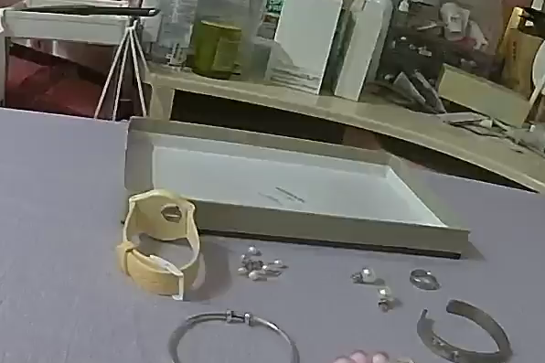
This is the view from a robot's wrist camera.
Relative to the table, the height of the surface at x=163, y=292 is 0 cm.
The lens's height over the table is 20 cm.
